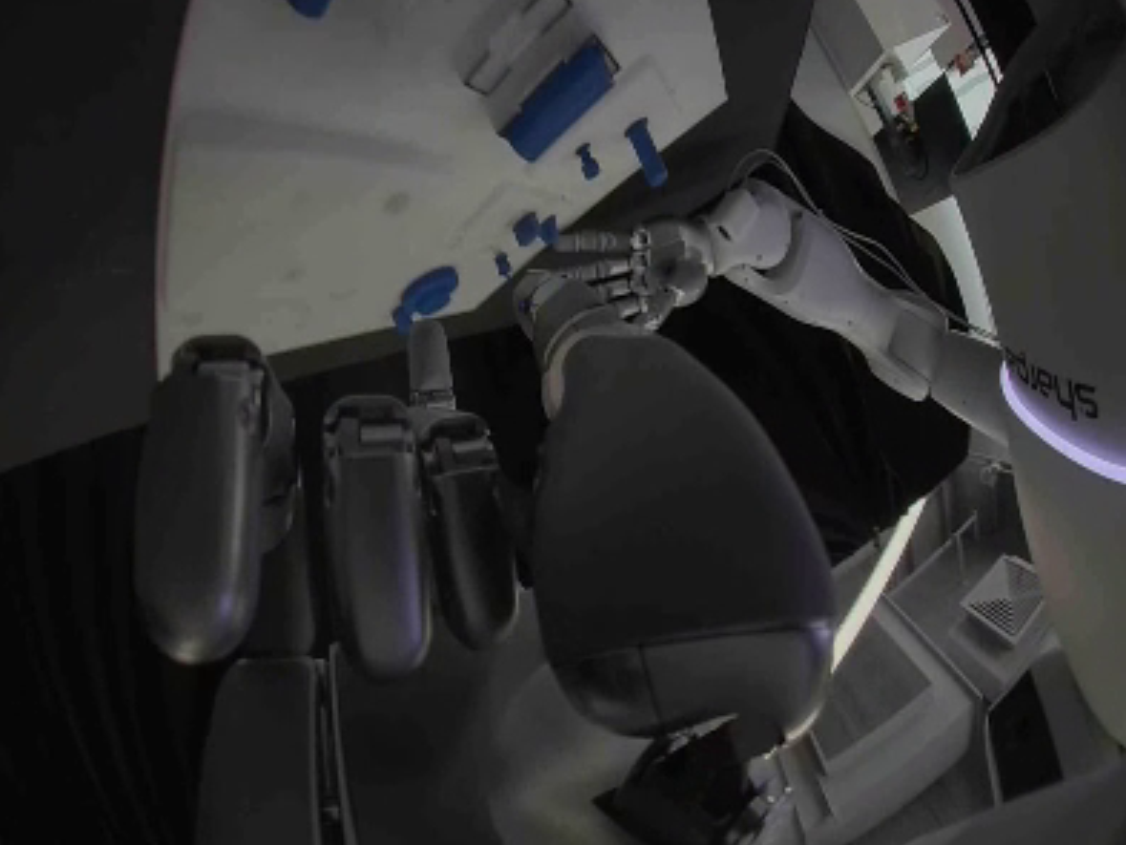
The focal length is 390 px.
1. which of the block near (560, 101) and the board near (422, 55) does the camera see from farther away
Between the block near (560, 101) and the board near (422, 55), the object deeper in the scene is the block.
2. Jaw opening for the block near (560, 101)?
Side to side, the width of the block near (560, 101) is about 0.025 m.
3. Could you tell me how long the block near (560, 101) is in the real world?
The estimated length of the block near (560, 101) is 0.061 m.
